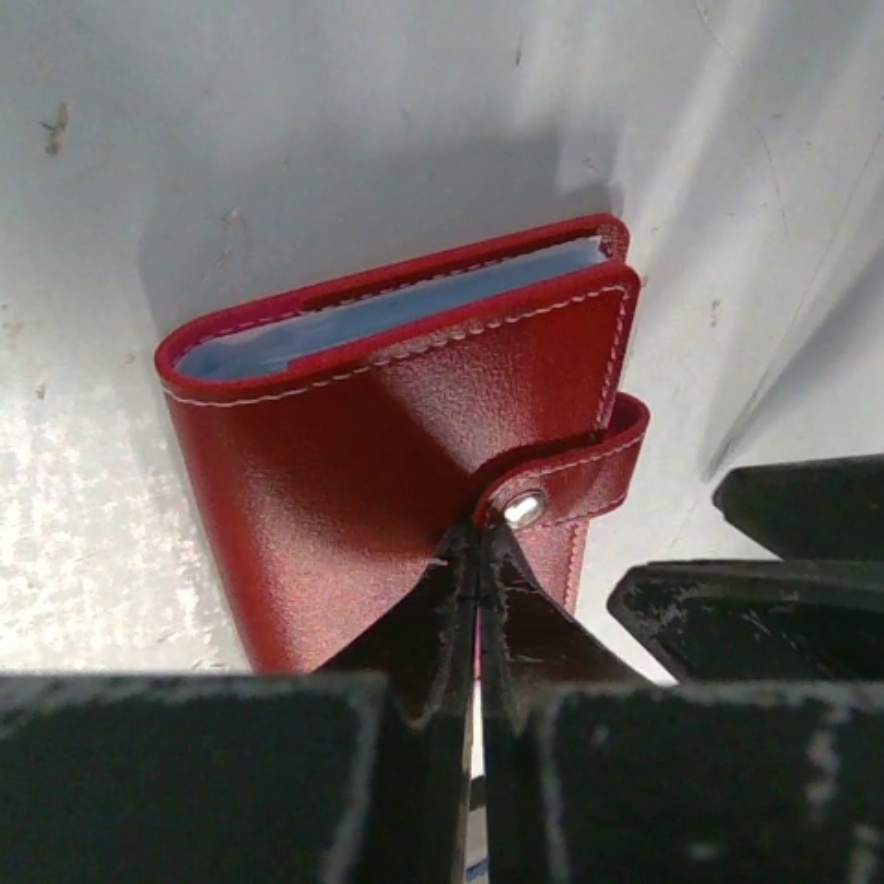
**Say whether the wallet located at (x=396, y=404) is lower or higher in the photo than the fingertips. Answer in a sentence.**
In the photo, the wallet located at (x=396, y=404) appears higher than the fingertips.

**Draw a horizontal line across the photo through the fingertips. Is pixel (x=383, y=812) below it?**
Yes.

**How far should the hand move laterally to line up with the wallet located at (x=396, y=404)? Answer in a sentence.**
The TCP must translate sideways to align with the wallet located at (x=396, y=404), by 1.2 cm left.

